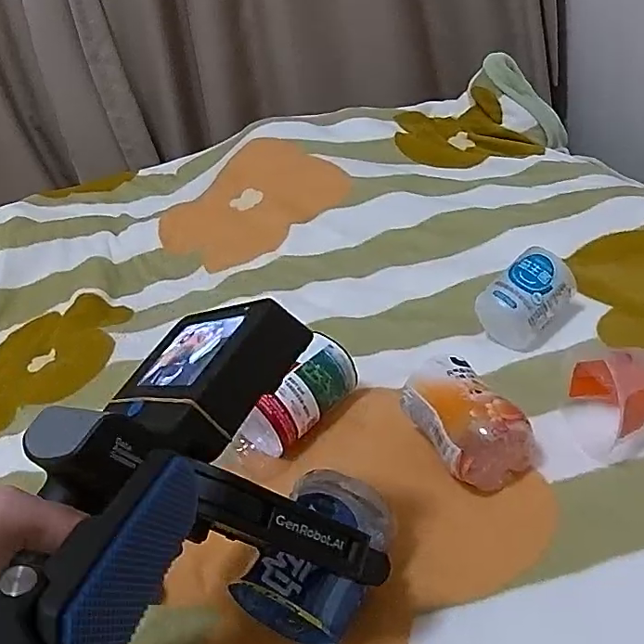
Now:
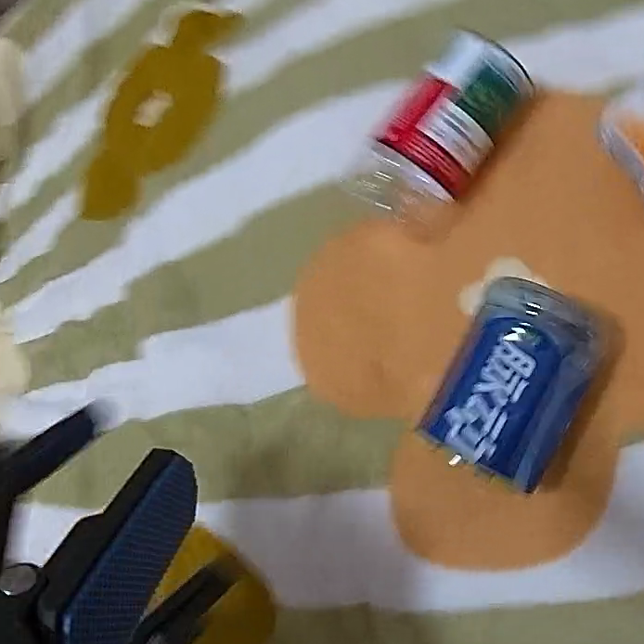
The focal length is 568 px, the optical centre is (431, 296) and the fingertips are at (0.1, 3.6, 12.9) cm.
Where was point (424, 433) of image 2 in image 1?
[238, 591]
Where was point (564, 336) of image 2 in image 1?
[366, 513]
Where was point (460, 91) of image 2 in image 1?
[301, 364]
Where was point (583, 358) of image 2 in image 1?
[381, 534]
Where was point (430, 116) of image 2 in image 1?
[276, 383]
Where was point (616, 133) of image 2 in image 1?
[413, 392]
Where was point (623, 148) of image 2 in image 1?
[418, 403]
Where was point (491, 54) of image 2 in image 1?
[328, 343]
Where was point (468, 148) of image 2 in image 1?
[300, 409]
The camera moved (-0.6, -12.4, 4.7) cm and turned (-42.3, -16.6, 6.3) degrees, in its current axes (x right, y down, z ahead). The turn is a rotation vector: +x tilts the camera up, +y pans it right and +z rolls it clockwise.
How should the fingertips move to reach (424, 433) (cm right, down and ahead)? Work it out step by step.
Same point in image 1: (238, 591)
Lens distortion: too large to triangulate
Depth by eye: about 23.9 cm
Right of the camera = (x - centre x) * depth / focal length = (424 - 431) * 23.9 / 568 = -0.3 cm
Down from the camera = (y - centre y) * depth / focal length = (433 - 296) * 23.9 / 568 = 5.8 cm
Offset = (right, down, depth) - fingertips = (-0.3, 5.8, 23.9) - (0.1, 3.6, 12.9) = (-0.4, 2.2, 11.0) cm
Would the fingertips close on that exact spot? no
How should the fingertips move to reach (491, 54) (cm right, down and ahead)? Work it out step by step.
Same point in image 1: (328, 343)
Lens distortion: too large to triangulate
Depth by eye: about 30.6 cm
Right of the camera: about 3.5 cm
Down from the camera: about -14.0 cm
Offset = (right, down, depth) - fingertips = (3.5, -14.0, 30.6) - (0.1, 3.6, 12.9) = (3.4, -17.6, 17.7) cm
Would the fingertips close on that exact spot? no
